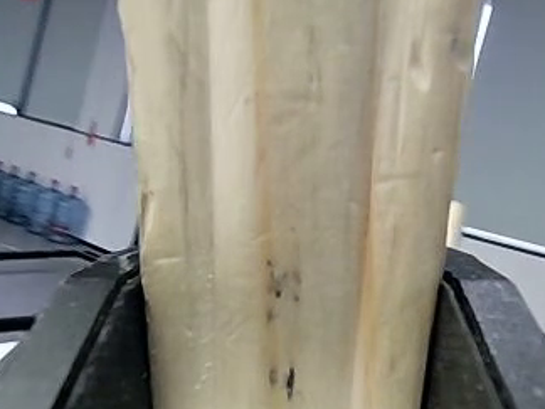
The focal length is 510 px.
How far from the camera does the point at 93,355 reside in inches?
2.48

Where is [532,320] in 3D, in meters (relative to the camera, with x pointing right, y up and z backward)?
(0.034, -0.015, -0.064)

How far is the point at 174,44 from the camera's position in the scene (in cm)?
6.5

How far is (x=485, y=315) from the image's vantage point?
65 millimetres

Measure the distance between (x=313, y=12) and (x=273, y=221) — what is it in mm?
26

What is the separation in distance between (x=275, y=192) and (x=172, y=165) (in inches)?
0.55

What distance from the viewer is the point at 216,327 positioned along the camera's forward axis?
72mm

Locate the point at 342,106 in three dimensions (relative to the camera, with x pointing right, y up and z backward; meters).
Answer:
(0.009, 0.012, -0.064)

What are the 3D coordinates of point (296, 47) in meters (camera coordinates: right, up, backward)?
(0.003, 0.019, -0.062)

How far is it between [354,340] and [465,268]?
0.78 inches

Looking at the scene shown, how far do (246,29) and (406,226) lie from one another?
0.032 metres

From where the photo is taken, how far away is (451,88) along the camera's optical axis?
0.204 feet

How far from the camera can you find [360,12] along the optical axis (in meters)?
0.061

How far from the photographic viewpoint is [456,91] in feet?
0.204

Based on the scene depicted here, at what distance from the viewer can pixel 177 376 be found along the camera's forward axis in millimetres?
76

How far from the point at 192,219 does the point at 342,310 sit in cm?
2.4

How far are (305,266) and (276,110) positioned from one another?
0.021 m

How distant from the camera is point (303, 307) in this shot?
0.070 metres
